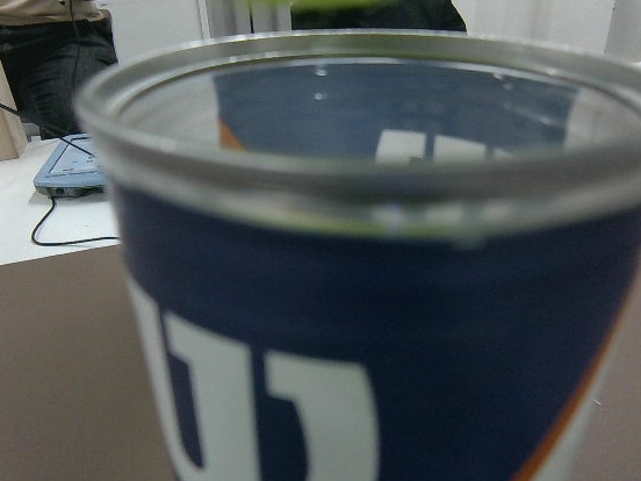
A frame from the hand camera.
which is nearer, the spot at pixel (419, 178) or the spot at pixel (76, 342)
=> spot at pixel (419, 178)
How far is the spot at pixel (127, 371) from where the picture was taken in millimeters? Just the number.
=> 354
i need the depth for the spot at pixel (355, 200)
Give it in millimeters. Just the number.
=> 144
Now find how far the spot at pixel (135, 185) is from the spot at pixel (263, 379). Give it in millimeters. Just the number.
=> 70
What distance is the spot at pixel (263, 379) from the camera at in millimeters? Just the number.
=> 145
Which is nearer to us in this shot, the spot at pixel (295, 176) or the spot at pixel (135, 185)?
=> spot at pixel (295, 176)
